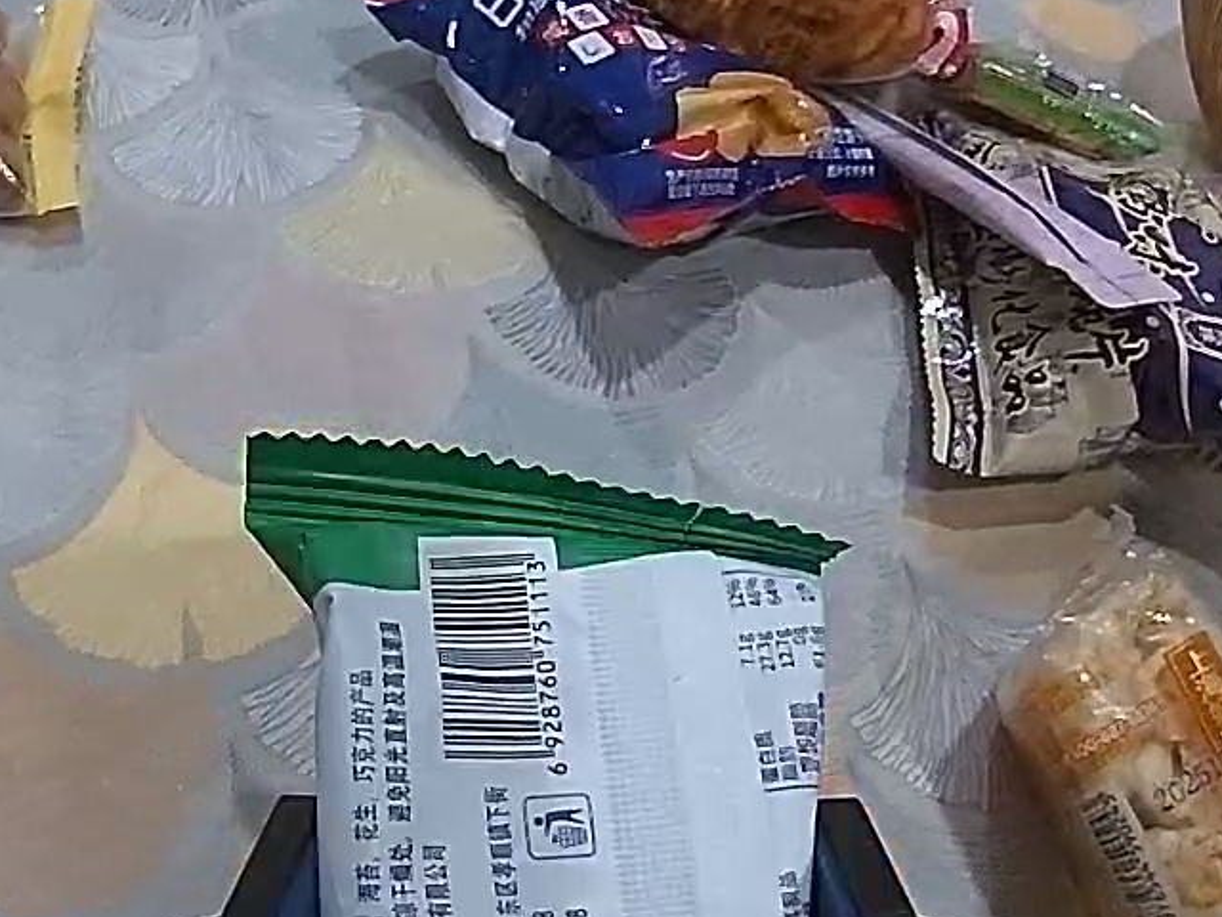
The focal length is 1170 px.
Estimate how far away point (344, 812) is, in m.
0.105
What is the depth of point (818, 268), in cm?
26.1
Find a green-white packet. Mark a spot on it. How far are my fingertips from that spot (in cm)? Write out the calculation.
Where the fingertips would meet: at (559, 829), depth: about 13.1 cm
Green-white packet: at (556, 778), depth: about 11.0 cm
Forward = object depth - fingertip depth = 11.0 - 13.1 = -2.1 cm
Right of the fingertips: about 0.0 cm
Down from the fingertips: about -1.1 cm
Distance = sqrt(forward^2 + right^2 + down^2) = sqrt((-2.1)^2 + 0.0^2 + (-1.1)^2) = 2.4 cm
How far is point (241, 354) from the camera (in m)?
0.216
